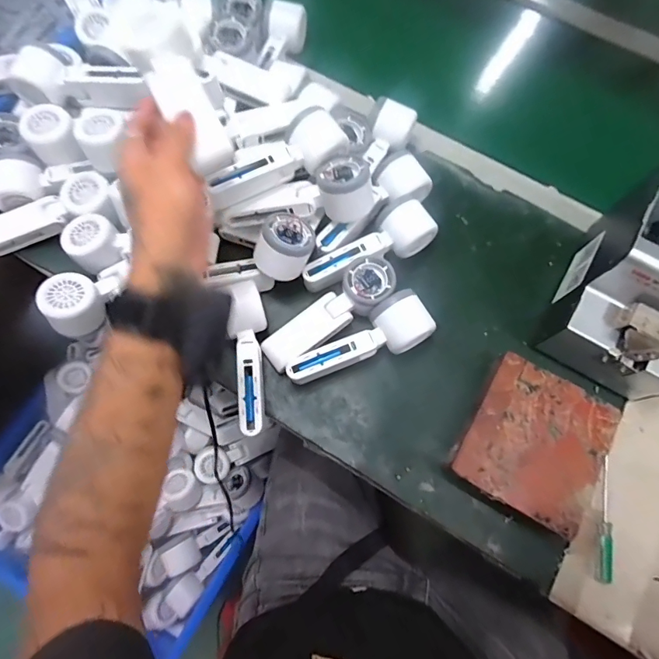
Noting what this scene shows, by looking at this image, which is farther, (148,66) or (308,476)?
(308,476)

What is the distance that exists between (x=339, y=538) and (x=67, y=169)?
573 mm

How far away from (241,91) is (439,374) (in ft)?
1.364

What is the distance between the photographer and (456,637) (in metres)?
0.523

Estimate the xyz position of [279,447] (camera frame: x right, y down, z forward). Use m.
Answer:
(-0.072, 0.170, 0.632)

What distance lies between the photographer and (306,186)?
49.4 cm

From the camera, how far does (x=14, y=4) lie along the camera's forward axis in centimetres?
62.0

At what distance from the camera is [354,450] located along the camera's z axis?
0.464 meters

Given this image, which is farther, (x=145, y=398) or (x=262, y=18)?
(x=262, y=18)

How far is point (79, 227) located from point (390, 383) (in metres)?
0.387

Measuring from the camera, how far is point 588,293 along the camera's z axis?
1.458 ft

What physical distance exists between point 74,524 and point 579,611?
46.1 cm

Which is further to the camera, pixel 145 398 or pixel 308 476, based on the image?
pixel 308 476

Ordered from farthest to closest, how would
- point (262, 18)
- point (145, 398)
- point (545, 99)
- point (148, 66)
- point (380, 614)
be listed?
point (545, 99) > point (262, 18) > point (380, 614) > point (148, 66) > point (145, 398)

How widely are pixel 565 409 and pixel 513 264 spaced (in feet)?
0.629

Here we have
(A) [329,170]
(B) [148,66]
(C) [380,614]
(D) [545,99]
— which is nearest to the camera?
(B) [148,66]

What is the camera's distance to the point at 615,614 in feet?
1.387

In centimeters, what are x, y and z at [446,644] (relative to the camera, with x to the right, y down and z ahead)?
(13.8, 37.3, 51.7)

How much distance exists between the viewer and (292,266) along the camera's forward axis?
487mm

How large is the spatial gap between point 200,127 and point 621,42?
0.690 m

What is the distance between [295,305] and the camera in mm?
532

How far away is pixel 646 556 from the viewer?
435 millimetres

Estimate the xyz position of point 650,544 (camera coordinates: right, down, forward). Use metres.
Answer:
(0.323, 0.216, 0.441)
